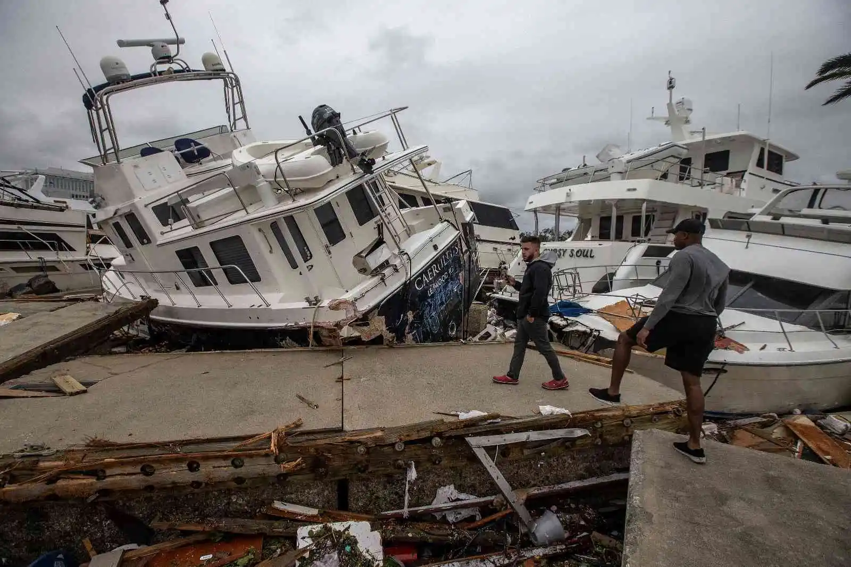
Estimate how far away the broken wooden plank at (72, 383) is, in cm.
372.7
